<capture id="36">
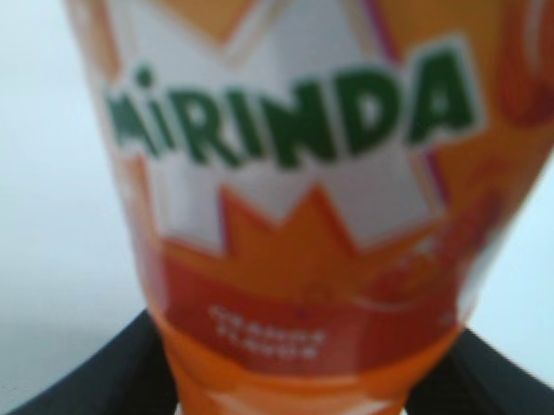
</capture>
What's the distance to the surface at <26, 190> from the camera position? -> ~218 mm
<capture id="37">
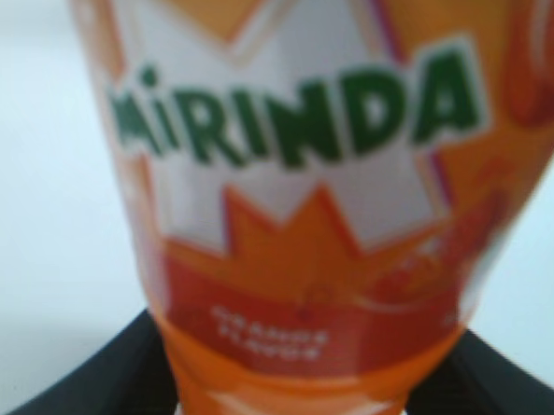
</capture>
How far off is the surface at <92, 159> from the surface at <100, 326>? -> ~98 mm
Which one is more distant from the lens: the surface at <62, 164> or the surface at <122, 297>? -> the surface at <62, 164>
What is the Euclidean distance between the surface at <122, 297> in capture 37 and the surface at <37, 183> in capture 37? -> ~83 mm
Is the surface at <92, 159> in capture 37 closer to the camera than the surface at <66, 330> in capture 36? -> no
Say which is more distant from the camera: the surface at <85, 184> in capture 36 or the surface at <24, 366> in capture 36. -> the surface at <85, 184> in capture 36
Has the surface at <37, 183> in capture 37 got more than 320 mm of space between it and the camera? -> no
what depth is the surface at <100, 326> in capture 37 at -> ~171 mm
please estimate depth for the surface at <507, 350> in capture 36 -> ~169 mm
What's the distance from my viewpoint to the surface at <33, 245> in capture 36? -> ~196 mm
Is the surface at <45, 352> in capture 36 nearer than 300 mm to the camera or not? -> yes
